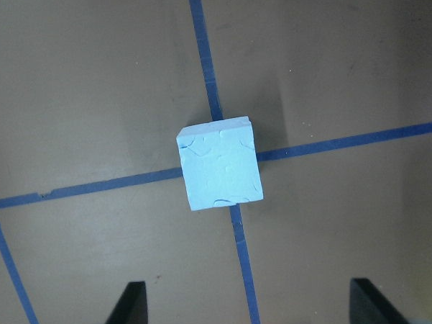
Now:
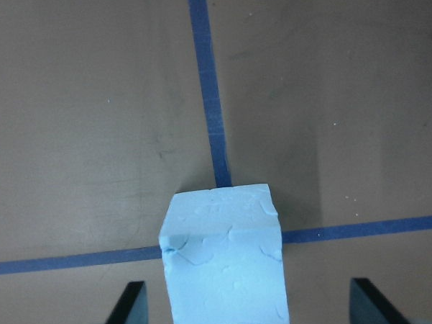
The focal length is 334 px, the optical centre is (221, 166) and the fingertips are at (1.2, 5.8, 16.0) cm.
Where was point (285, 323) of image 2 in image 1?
[260, 194]
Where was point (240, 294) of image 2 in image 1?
[229, 174]
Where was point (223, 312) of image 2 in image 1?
[219, 189]
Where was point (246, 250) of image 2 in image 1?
[231, 143]
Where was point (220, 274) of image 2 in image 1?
[216, 161]
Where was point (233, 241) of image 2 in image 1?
[223, 137]
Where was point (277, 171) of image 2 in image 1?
[253, 106]
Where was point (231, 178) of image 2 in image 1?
[222, 113]
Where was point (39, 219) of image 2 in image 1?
[89, 153]
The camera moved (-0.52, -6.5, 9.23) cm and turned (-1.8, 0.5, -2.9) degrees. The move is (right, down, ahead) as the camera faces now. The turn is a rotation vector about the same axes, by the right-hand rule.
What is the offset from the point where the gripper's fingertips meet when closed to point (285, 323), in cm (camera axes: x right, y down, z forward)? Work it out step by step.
Same point in image 1: (260, 194)
Lens distortion: small
With the camera's turn undone = (260, 194) rotated by (1.8, -0.5, 2.9) degrees = (256, 185)
Parallax in y = 185 - 323 = -138 px
Pixels from centre = 185 - 166 = 19 px
Depth = (focal length · move down - pixels from centre · move ahead) / parallax = (334 · (-6.5) - 19 · 9.23) / (-138) = (-2171 - 175.37) / (-138) = -2346.37 / (-138) = 17.0 cm
Right of the camera = (x - centre x) · depth / focal length = (285 - 221) · 17.0 / 334 = 3.3 cm
Down from the camera = (y - centre y) · depth / focal length = (323 - 166) · 17.0 / 334 = 8.0 cm
From the fingertips = (right, down, depth) - fingertips = (3.3, 8.0, 17.0) - (1.2, 5.8, 16.0) = (2.1, 2.2, 1.0) cm
Between the fingers? no
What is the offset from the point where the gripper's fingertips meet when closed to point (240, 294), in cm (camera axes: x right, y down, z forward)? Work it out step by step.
Same point in image 1: (229, 174)
Lens distortion: small
With the camera's turn undone = (229, 174) rotated by (1.8, -0.5, 2.9) degrees = (226, 164)
Parallax in y = 164 - 294 = -130 px
Pixels from centre = 164 - 166 = -2 px
Depth = (focal length · move down - pixels from centre · move ahead) / parallax = (334 · (-6.5) - (-2) · 9.23) / (-130) = (-2171 - (-18.46)) / (-130) = -2152.54 / (-130) = 16.6 cm
Right of the camera = (x - centre x) · depth / focal length = (240 - 221) · 16.6 / 334 = 0.9 cm
Down from the camera = (y - centre y) · depth / focal length = (294 - 166) · 16.6 / 334 = 6.4 cm
From the fingertips = (right, down, depth) - fingertips = (0.9, 6.4, 16.6) - (1.2, 5.8, 16.0) = (-0.3, 0.6, 0.6) cm
Between the fingers? yes
